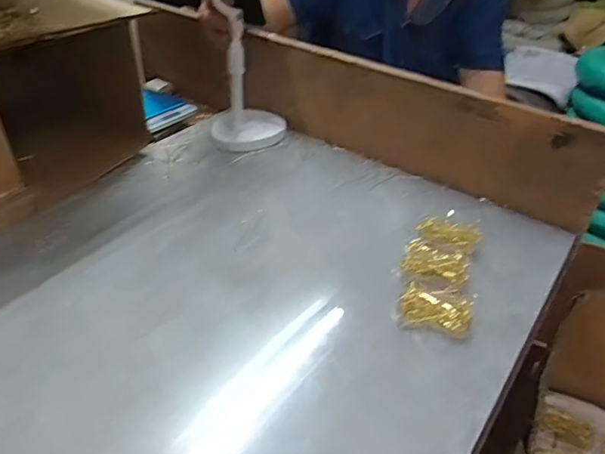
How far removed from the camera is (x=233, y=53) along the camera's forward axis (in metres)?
0.78

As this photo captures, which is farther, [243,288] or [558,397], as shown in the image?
[558,397]

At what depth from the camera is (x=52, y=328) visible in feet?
1.71

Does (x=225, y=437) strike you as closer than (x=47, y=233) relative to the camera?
Yes

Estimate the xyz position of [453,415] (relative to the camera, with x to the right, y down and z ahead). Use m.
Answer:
(0.131, 0.163, 0.450)

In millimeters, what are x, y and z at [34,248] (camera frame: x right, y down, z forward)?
(-313, 25, 606)

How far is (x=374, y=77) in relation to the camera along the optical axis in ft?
2.44

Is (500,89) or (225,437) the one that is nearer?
(225,437)

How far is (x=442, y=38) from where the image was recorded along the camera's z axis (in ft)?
4.13

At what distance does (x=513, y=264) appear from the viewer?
1.985 feet

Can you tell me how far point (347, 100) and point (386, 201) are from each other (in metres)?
0.19

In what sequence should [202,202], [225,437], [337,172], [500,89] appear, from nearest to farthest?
[225,437] < [202,202] < [337,172] < [500,89]

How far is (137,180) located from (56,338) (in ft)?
0.85

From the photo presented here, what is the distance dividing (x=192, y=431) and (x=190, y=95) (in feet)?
2.41

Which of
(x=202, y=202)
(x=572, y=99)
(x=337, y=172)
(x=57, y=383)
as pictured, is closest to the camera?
(x=57, y=383)

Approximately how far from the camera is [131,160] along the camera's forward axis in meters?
0.80

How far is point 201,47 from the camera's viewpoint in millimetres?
924

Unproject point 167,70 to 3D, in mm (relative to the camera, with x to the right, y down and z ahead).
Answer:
(-268, -310, 1013)

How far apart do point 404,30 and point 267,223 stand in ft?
2.69

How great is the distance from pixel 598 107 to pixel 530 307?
1.44m

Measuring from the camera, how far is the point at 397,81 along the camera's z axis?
28.54 inches

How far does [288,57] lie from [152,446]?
1.980 feet

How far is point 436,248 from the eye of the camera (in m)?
0.61
